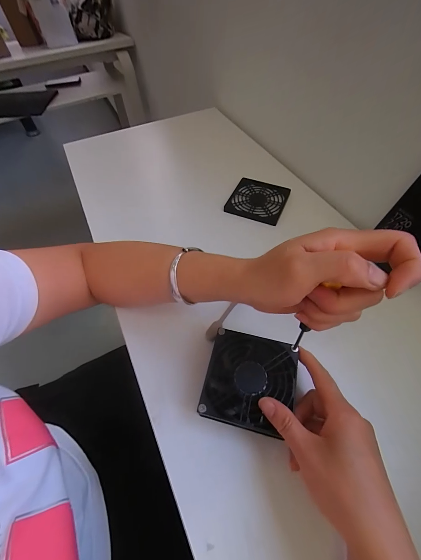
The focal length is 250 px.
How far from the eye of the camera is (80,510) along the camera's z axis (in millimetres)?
315

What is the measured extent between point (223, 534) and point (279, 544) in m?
0.049

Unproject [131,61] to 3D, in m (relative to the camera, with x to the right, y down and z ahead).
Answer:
(-0.355, -0.985, 1.147)

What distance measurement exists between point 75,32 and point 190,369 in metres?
1.395

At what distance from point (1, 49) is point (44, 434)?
135.3 centimetres

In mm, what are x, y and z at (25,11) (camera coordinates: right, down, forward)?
(-670, -975, 925)

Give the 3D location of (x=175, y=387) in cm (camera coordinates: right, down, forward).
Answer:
(-4.0, 12.3, 29.3)

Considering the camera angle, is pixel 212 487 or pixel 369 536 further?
pixel 212 487

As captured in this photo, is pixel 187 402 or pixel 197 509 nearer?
pixel 197 509

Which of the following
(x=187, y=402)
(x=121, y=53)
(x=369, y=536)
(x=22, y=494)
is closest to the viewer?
(x=369, y=536)

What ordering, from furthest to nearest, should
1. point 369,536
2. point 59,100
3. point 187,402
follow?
point 59,100 > point 187,402 > point 369,536

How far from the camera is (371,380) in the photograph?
29.9cm

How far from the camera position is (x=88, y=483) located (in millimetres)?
347

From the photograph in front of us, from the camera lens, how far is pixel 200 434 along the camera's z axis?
264 millimetres

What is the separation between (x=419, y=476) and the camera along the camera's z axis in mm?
240

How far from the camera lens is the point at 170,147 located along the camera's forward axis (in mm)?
705

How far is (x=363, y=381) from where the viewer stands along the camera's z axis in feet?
0.977

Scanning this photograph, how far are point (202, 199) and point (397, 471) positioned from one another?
0.723 m

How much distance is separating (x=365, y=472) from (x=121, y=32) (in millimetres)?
1609

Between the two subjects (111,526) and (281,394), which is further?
(111,526)

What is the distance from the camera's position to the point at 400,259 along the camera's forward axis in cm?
15.9

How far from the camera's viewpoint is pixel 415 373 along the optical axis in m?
0.301

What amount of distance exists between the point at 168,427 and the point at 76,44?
1442 mm
